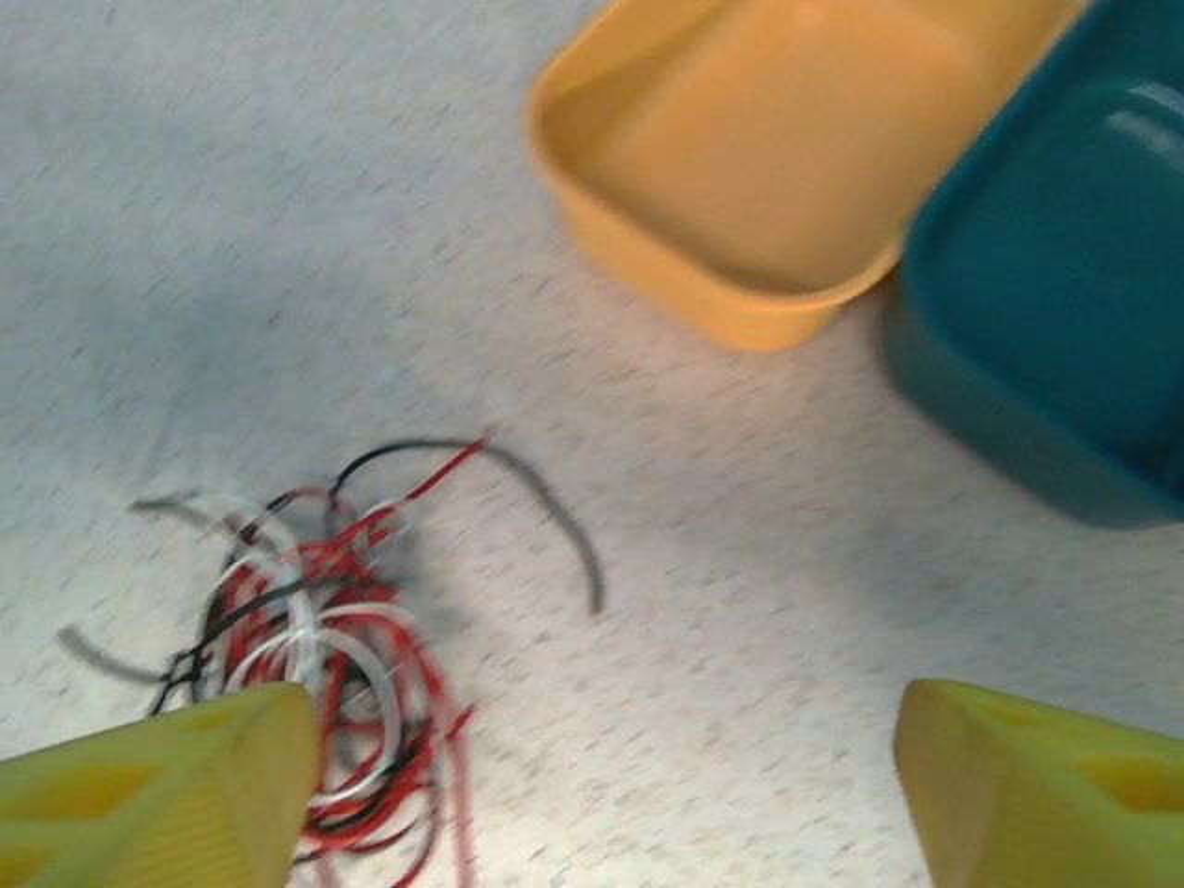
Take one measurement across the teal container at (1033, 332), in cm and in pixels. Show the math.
Actual size ≈ 16.6 cm
Edge pixels: (1035, 73), (1035, 493)
Size in pixels = 493 - 73 = 420 px
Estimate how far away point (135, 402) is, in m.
0.329
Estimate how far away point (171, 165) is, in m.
0.371
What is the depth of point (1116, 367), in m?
0.314
